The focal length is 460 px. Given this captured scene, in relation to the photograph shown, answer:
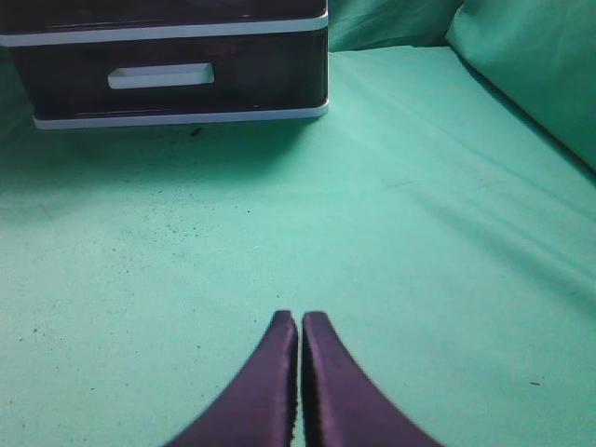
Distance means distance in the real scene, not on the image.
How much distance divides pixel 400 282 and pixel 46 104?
0.42 metres

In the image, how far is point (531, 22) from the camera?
1.419 feet

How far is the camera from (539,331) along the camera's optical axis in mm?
262

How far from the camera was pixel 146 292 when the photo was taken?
0.31 m

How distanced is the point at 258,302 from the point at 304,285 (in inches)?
1.28

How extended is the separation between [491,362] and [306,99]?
318mm

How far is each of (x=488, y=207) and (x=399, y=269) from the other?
0.326ft

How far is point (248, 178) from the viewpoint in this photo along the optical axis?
0.41 m

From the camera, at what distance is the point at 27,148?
479 mm

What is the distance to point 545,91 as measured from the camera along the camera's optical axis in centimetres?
41.9

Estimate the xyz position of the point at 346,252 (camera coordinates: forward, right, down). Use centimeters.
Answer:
(32.4, 3.3, 3.3)

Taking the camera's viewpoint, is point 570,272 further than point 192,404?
Yes

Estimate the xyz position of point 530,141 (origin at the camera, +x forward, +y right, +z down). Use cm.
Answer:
(42.3, 21.2, -6.0)

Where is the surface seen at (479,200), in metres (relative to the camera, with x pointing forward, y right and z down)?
(0.360, 0.140, -0.005)

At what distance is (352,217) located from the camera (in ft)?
1.16

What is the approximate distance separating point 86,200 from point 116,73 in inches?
5.33

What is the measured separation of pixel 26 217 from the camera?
38.4 cm

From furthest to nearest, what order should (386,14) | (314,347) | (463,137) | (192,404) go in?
(386,14) → (463,137) → (192,404) → (314,347)

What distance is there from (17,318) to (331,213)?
22.7 cm

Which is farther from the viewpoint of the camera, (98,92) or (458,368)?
(98,92)

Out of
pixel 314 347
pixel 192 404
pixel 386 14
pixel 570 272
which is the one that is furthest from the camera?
pixel 386 14

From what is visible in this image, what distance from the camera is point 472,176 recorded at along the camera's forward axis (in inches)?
15.20

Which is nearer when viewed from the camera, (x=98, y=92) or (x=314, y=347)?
(x=314, y=347)
